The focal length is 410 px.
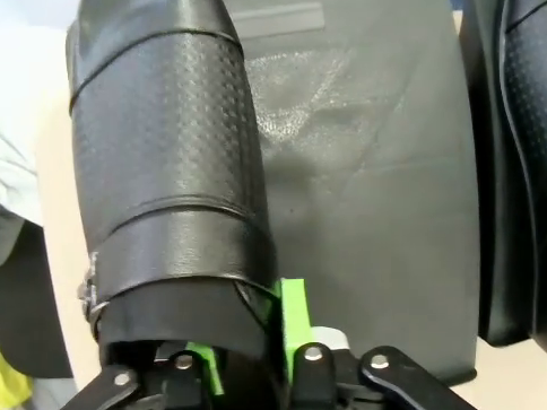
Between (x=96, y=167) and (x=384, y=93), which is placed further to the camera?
(x=384, y=93)

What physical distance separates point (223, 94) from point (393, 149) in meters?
0.105

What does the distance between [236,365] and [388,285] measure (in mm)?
123

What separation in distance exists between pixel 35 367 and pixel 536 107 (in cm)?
100.2

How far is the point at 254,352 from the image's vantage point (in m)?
0.110

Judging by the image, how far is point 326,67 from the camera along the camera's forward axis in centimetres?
19.7

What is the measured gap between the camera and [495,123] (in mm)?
203

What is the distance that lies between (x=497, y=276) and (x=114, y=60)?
9.25 inches

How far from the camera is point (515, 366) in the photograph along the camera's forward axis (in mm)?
290

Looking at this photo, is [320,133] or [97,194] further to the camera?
[320,133]

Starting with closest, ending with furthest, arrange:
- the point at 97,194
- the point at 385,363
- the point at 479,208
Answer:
the point at 385,363 < the point at 97,194 < the point at 479,208

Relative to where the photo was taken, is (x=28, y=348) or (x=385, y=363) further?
(x=28, y=348)

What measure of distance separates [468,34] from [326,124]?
0.111m

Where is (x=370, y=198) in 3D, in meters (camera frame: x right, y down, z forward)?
(0.050, -0.003, 0.207)

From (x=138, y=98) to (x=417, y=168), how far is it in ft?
0.471

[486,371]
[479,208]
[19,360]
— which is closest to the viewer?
[479,208]

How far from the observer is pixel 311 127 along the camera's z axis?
20.1 cm

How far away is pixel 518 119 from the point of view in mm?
187

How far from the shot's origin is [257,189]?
0.138 metres

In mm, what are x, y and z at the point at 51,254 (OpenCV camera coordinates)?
(-179, 41, 296)

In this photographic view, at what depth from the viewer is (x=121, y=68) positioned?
0.137 metres

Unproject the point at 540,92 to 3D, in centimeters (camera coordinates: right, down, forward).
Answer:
(13.7, -5.6, 17.2)

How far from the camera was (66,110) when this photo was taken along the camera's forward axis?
0.989ft
